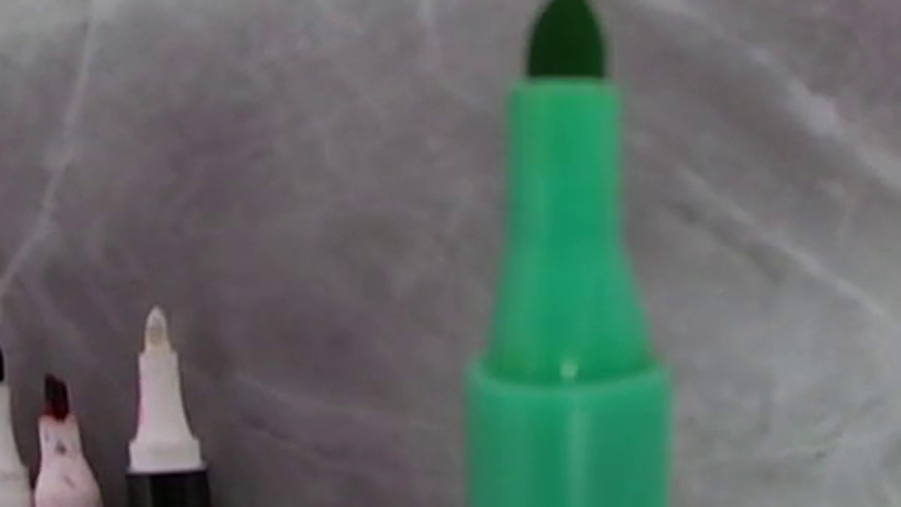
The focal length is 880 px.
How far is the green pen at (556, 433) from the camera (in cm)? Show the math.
Physical size: about 1.3 cm
Opposite edges: (468, 433), (668, 433)
Size in the image = 668 - 468 = 200 px
Depth = focal length * physical size / size in the image = 880 * 1.3 / 200 = 5.7 cm
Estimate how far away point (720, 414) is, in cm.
16.3
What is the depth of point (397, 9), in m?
0.161
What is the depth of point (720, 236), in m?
0.168
